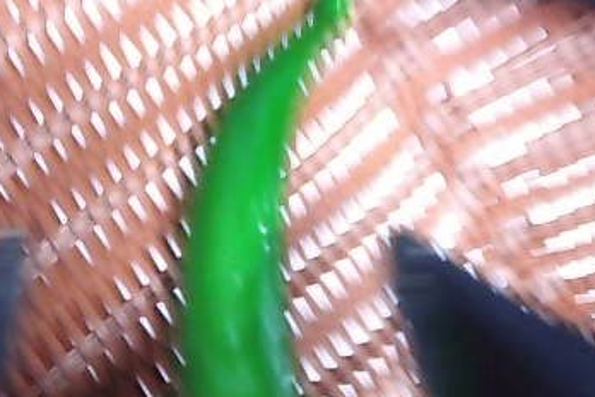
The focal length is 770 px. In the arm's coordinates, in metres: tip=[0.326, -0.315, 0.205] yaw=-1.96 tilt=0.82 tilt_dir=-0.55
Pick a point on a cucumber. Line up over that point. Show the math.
Cucumber: pixel (248, 336)
Going straight down, the gripper lands at: (185, 287)
Gap right in the image ≈ 0.011 m
Gap up in the image ≈ -0.009 m
Image right, in the arm's axes = (cos(yaw), sin(yaw)) = (cos(-1.96), sin(-1.96)) = (-0.379, -0.925)
Image up, in the arm's axes = (-sin(yaw), cos(yaw)) = (0.925, -0.379)
Move = gap right × image right + gap up × image up = 0.011 × (-0.379, -0.925) + (-0.009) × (0.925, -0.379) = (-0.012, -0.007) m
Goal = tip + move = (0.326, -0.315) + (-0.012, -0.007) = (0.314, -0.322) m
Length of the move = √((-0.012)² + (-0.007)²) = 0.014 m
Lined up before the move (within 0.02 m)? 0.014 < 0.02, so yes
